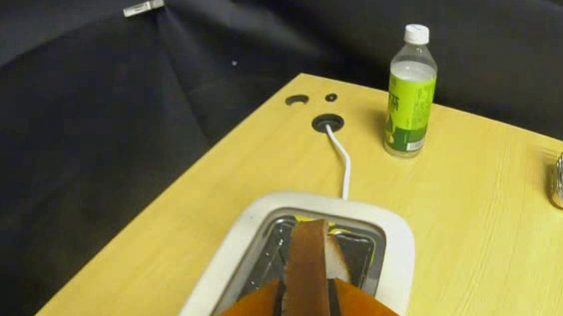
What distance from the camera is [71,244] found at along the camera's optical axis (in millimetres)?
715

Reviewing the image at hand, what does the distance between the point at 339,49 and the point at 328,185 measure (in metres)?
0.38

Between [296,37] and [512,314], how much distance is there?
72.2cm

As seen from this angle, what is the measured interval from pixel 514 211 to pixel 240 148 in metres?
0.45

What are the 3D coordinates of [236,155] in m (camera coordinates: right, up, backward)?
(-0.077, 0.006, -0.552)

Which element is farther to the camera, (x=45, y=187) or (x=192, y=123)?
(x=192, y=123)

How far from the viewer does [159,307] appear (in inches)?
13.08

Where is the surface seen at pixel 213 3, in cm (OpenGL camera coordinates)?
(-17.6, 43.1, -70.8)

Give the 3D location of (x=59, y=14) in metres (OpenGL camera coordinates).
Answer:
(-0.504, 0.358, -0.532)

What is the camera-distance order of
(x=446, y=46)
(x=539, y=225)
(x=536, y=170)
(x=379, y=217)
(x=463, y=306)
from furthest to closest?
(x=446, y=46) > (x=536, y=170) > (x=539, y=225) > (x=463, y=306) > (x=379, y=217)

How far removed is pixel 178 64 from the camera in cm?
84.9

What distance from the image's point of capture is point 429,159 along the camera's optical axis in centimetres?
47.2

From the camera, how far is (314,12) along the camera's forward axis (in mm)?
620

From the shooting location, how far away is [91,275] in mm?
376

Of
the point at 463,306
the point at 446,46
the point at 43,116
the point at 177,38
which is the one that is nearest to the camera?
the point at 463,306

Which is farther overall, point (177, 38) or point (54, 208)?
point (177, 38)

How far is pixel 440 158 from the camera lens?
18.59 inches

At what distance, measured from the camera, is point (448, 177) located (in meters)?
0.43

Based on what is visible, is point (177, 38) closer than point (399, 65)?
No

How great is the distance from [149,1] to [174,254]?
72.2 cm

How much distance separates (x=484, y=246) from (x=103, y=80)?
0.85 metres

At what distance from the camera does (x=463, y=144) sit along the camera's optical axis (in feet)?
1.60

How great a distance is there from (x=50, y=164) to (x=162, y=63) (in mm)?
429
